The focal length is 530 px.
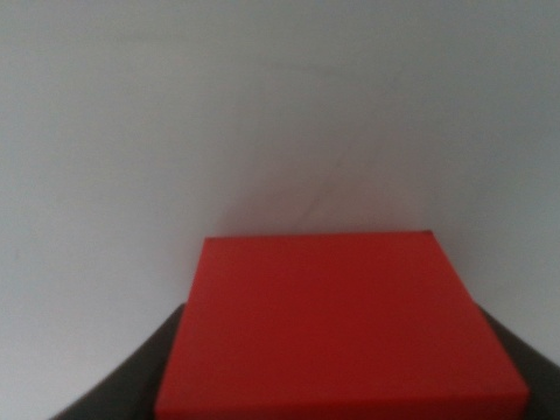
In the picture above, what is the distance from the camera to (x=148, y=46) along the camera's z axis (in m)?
0.104

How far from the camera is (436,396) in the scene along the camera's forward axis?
7.8cm

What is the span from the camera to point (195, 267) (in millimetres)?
123

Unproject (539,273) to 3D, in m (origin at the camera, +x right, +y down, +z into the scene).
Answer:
(0.063, 0.015, 0.126)

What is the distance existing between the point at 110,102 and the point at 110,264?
37 millimetres

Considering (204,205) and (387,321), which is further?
(204,205)

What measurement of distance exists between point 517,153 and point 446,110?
0.020m

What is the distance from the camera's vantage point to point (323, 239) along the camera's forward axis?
4.69 inches

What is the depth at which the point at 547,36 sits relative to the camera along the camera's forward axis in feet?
0.343

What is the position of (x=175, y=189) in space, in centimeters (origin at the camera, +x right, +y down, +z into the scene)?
(-2.2, -0.4, 11.5)

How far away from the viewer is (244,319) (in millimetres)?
96

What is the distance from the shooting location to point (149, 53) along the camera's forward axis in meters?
0.105

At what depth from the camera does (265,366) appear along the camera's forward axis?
0.085 meters

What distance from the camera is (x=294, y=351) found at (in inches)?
3.45

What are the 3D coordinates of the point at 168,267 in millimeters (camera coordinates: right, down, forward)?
(-25, 13, 122)

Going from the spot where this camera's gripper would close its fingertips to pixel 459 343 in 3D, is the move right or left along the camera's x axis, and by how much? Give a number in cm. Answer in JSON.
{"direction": "right", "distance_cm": 2.0}

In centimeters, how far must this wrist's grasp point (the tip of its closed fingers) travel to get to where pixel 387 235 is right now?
2.9

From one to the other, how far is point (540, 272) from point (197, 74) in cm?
9.2

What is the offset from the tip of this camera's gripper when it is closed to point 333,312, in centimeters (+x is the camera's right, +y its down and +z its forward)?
(-0.1, -1.2, -2.2)

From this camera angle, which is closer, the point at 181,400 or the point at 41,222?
the point at 181,400

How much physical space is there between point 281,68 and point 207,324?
5.2 cm

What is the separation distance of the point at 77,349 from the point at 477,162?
103 millimetres

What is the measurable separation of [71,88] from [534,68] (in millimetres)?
94

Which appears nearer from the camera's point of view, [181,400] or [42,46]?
[181,400]
